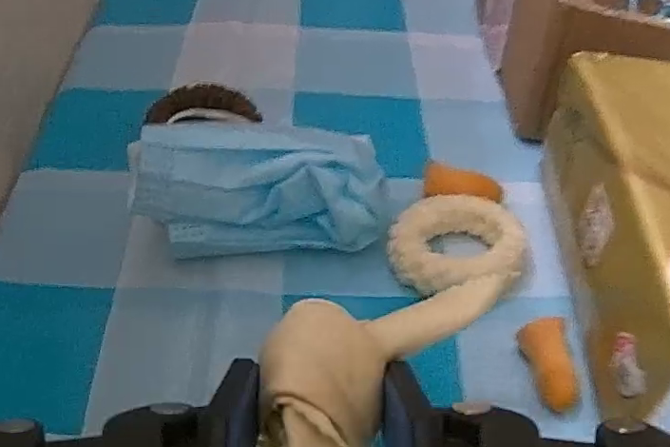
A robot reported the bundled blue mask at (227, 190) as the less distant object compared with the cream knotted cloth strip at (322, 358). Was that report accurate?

no

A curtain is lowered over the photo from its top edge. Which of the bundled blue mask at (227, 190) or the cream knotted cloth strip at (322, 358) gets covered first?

the bundled blue mask

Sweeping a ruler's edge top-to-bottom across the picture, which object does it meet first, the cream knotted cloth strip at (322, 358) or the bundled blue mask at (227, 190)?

the bundled blue mask

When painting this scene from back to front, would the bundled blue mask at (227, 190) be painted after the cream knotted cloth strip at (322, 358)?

no

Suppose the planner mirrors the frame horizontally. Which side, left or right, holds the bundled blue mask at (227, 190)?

right

